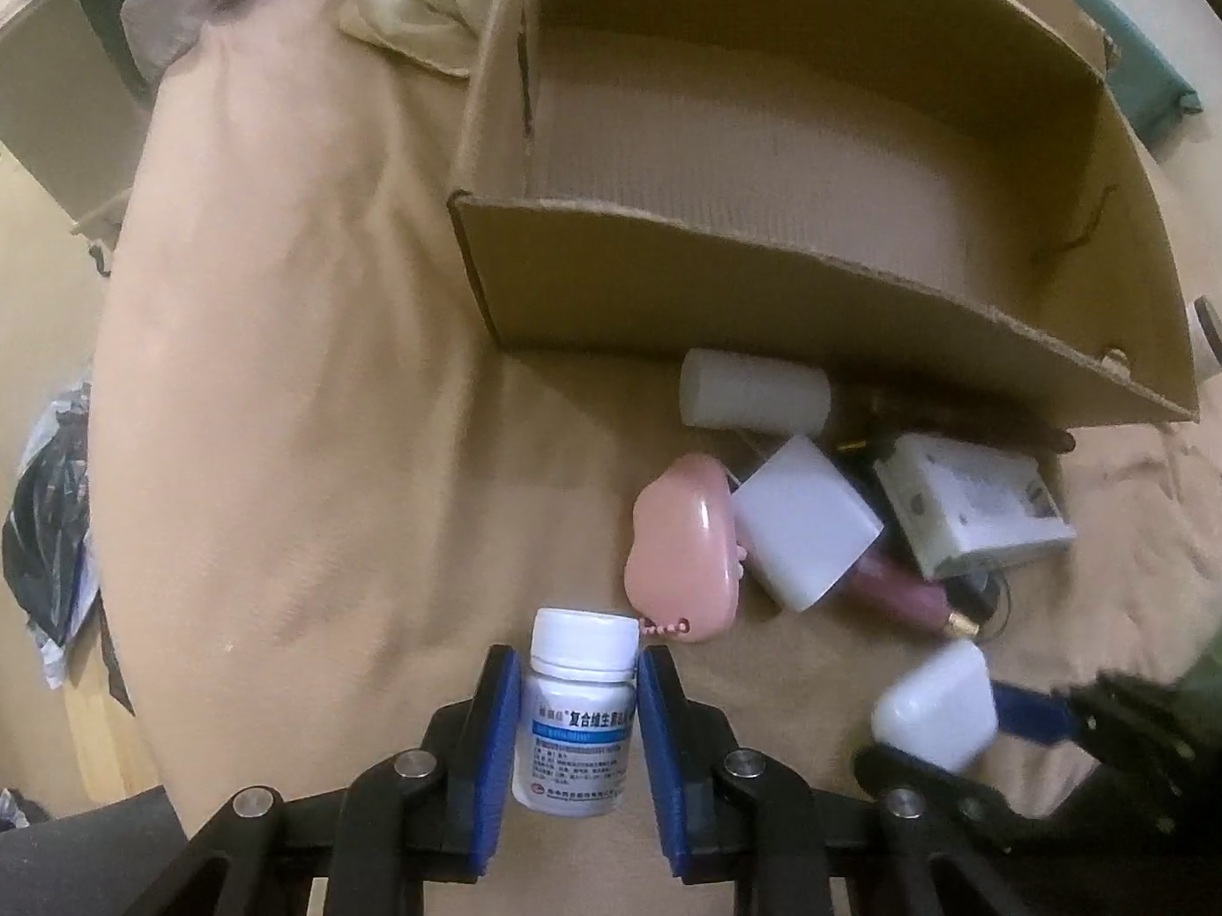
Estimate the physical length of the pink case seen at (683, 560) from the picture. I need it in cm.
5.3
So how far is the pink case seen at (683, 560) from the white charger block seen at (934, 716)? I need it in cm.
9.2
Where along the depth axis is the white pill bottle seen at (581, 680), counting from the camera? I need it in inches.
4.3
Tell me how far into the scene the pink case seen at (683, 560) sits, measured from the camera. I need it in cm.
14.8
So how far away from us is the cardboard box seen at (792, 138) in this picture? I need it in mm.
189
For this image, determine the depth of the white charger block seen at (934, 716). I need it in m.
0.128
